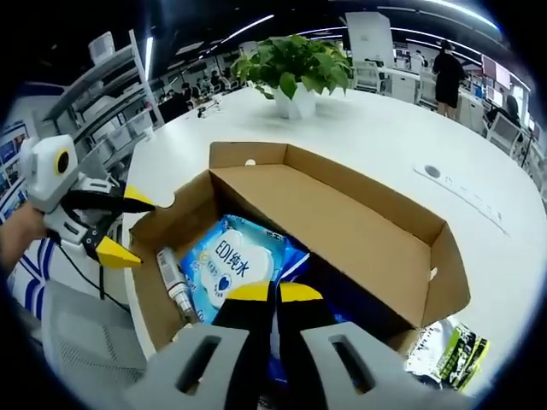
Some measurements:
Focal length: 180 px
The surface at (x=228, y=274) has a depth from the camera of 15.2 centimetres.
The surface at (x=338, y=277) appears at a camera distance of 11.5 centimetres.
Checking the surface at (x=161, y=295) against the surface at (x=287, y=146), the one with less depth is the surface at (x=161, y=295).
